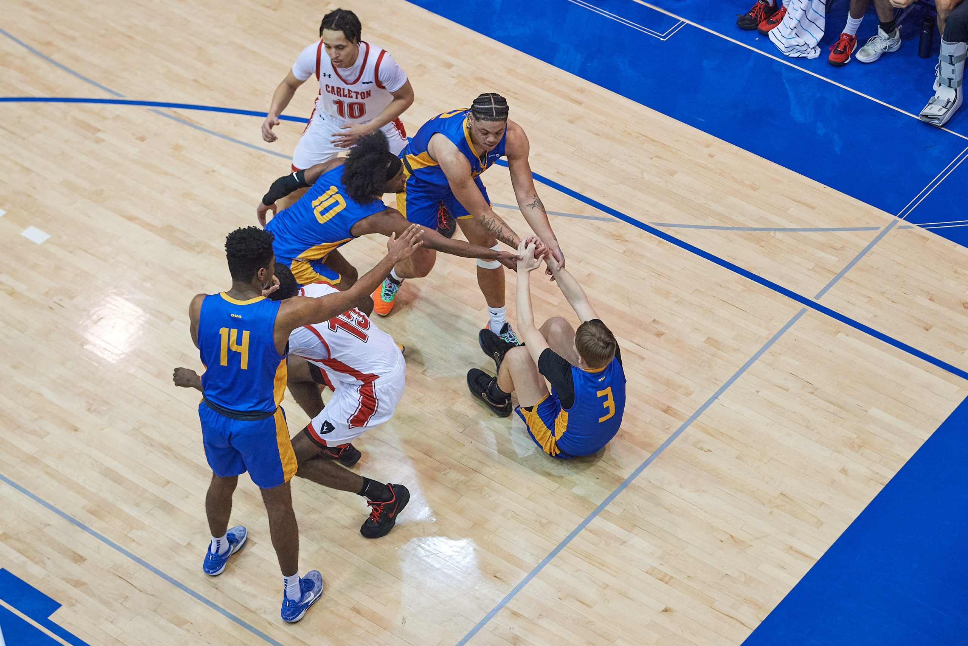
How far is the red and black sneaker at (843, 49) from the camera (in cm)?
1695.3
